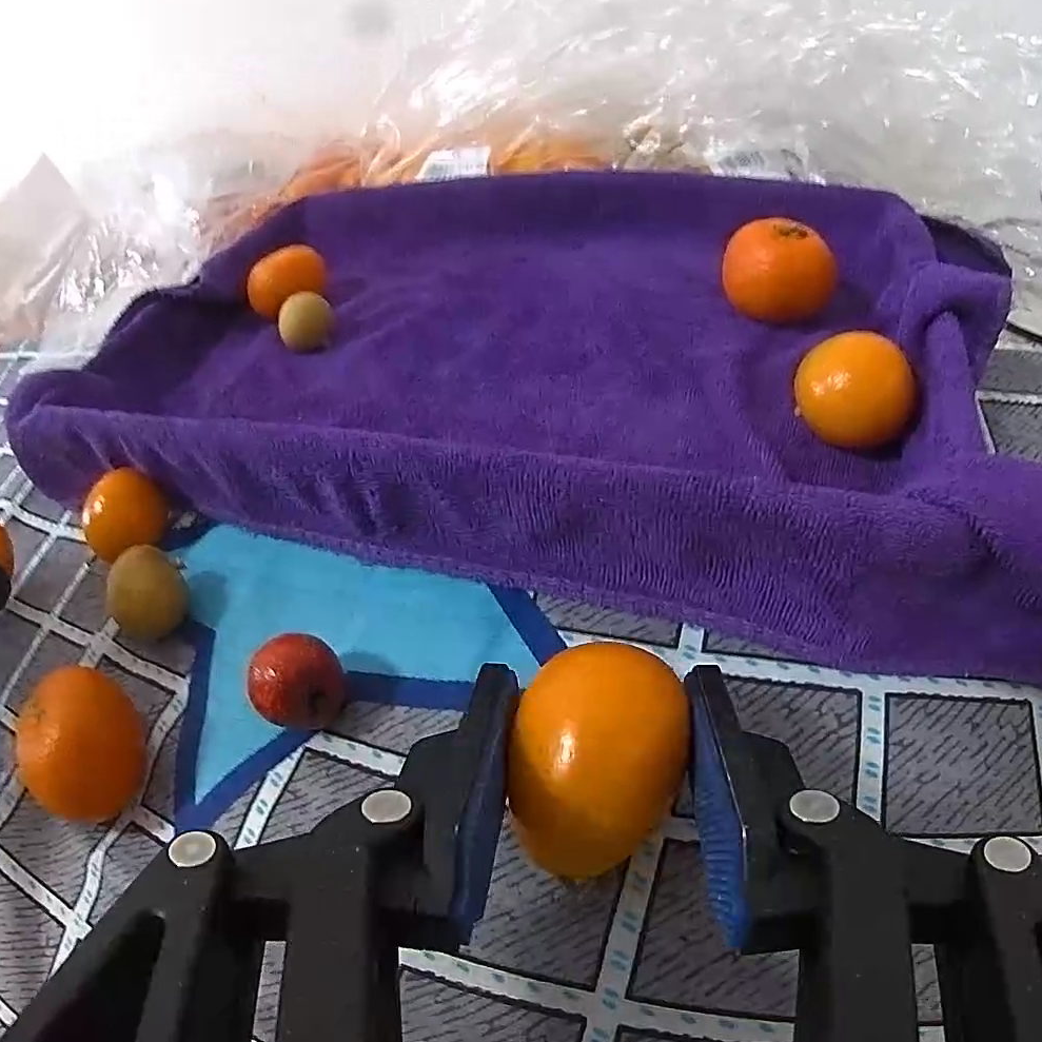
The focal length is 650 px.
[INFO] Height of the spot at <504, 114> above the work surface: 0.054 m
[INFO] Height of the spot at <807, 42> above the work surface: 0.097 m
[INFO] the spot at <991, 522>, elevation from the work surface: 0.036 m
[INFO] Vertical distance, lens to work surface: 0.126 m
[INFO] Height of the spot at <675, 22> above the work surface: 0.106 m
